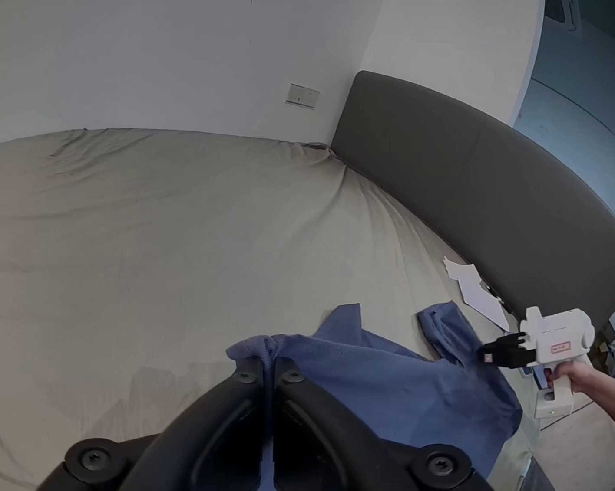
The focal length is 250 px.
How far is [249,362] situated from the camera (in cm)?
9.9

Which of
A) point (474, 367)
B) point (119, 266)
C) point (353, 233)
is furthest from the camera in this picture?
point (353, 233)

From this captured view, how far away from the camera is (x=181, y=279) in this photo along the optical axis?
1.122 feet

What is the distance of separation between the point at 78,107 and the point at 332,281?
1108mm

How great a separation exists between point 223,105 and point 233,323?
98.4 centimetres

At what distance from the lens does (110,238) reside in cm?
33.9

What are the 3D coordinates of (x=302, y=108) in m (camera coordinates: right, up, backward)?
(-0.007, 0.695, -1.133)

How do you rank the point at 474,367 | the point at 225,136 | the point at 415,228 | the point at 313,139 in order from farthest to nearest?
the point at 313,139, the point at 225,136, the point at 415,228, the point at 474,367

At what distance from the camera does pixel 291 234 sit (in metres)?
0.540

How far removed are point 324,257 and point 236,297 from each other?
0.727 ft

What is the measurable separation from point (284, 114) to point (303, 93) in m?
0.146

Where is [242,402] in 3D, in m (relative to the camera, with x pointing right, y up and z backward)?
(-0.020, -0.052, -0.069)

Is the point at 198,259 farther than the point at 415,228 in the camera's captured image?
No

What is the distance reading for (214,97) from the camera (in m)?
0.886

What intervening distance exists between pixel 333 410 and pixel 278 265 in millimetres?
388

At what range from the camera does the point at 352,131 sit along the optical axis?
118.2 centimetres

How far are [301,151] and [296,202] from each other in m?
0.580

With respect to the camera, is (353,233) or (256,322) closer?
(256,322)

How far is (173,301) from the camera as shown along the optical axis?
0.307 meters

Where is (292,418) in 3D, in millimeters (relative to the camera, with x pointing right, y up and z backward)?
(-3, -58, -70)

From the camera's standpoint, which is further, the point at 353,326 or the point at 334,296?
the point at 334,296

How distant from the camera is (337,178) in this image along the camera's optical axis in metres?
0.968

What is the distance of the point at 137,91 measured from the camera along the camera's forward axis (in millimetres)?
687
